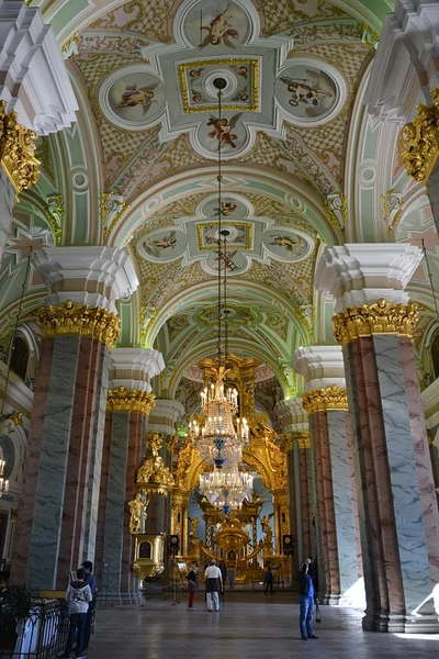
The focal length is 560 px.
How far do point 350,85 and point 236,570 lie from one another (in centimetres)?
2228

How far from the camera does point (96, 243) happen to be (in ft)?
33.4

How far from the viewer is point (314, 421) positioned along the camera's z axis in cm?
1402

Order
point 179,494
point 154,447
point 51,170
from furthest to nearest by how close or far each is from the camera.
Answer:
point 179,494 > point 154,447 > point 51,170

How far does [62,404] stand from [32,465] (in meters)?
1.00

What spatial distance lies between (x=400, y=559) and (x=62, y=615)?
14.8ft

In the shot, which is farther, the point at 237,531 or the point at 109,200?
the point at 237,531

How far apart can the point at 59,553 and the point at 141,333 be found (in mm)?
7592

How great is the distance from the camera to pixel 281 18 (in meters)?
8.32

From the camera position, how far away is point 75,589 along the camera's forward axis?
5586mm

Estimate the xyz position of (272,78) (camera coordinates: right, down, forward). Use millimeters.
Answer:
(893, -4209, 9391)

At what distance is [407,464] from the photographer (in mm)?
8188

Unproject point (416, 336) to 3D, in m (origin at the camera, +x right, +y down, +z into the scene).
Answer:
(6.13, 0.22, 17.41)

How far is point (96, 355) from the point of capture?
31.1 ft

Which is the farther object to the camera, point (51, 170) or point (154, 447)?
point (154, 447)

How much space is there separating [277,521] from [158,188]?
16652mm

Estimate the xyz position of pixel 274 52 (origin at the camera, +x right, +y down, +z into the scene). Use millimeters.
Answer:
(876, -4381, 8844)

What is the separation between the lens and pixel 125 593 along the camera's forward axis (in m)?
12.4

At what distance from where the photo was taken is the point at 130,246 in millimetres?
13797

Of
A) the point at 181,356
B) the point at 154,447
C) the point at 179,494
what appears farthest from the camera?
the point at 179,494

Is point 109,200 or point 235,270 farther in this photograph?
point 235,270

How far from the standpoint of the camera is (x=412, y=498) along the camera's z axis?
26.2 feet

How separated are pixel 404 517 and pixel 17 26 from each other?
758cm
